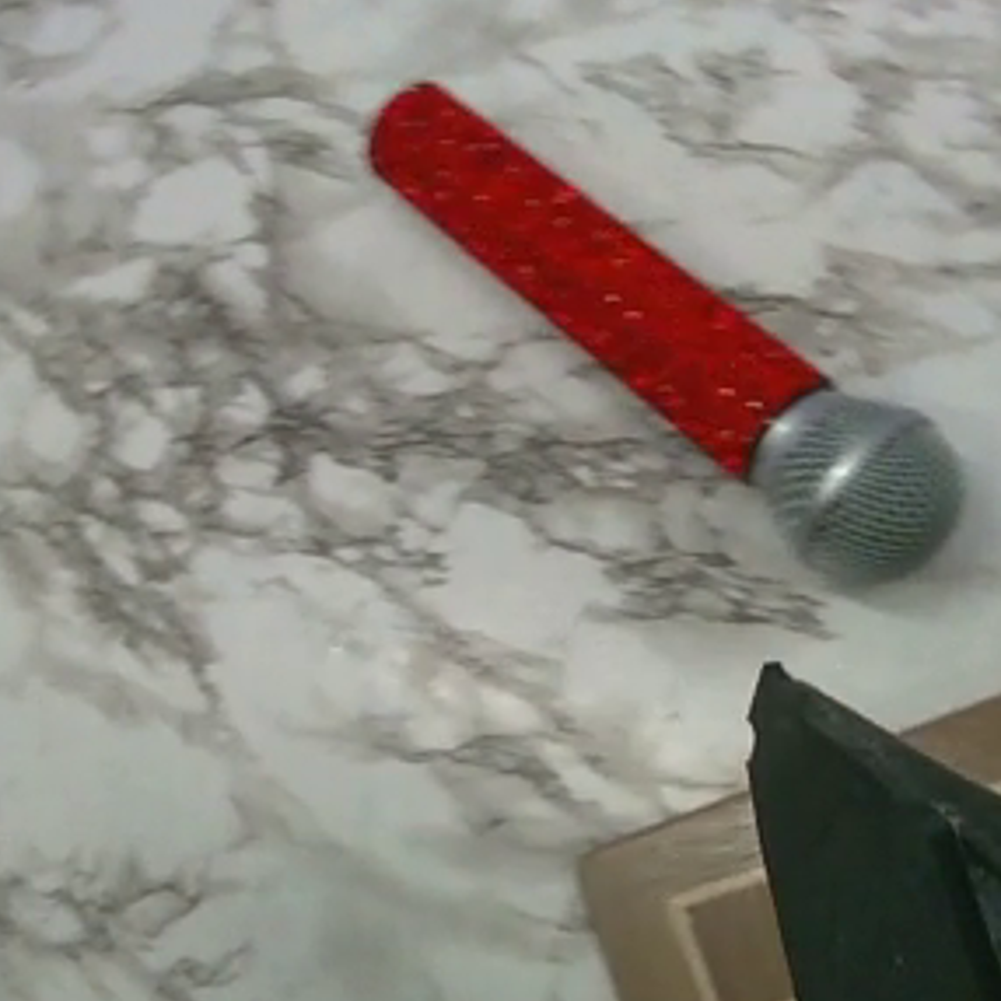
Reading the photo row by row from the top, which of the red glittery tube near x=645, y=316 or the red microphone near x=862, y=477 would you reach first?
the red glittery tube
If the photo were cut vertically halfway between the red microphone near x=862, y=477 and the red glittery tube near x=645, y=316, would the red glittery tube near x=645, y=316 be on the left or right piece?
left
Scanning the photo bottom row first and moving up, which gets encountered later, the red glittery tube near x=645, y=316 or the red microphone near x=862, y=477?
the red glittery tube
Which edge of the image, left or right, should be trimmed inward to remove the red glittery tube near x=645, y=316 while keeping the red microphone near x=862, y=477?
left
